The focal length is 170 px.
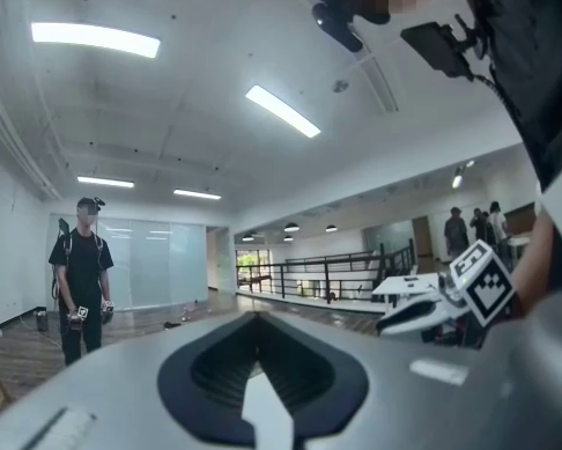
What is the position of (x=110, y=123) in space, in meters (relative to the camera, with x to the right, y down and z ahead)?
(-2.927, -1.870, 1.988)

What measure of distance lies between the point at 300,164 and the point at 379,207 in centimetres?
245.7

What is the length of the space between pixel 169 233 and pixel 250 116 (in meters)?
3.548

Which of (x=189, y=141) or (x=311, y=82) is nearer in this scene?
(x=311, y=82)

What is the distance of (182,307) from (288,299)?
2.621 m

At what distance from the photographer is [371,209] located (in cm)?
446.2

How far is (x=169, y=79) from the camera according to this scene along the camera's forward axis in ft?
5.713

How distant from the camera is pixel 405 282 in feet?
5.041

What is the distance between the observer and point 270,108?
174.6 centimetres

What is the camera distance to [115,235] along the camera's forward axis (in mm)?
3107

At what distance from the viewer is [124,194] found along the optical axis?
340.9 centimetres

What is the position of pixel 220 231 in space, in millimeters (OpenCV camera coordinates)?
(-2032, 229, 5643)

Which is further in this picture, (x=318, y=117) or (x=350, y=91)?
(x=318, y=117)

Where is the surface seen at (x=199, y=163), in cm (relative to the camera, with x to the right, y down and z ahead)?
(-201.2, -157.0, 398.2)

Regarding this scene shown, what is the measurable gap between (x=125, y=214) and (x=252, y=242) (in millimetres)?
3781

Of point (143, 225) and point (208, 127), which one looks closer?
point (208, 127)

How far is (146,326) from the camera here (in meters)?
2.199

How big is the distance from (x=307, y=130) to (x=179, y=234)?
13.456ft

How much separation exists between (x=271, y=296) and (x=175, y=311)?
2.434 metres

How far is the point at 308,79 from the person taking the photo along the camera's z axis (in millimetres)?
2195

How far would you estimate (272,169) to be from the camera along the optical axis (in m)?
4.639

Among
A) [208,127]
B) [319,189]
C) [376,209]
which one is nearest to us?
[208,127]

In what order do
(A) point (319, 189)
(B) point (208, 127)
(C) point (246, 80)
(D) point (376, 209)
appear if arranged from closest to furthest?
1. (C) point (246, 80)
2. (B) point (208, 127)
3. (A) point (319, 189)
4. (D) point (376, 209)
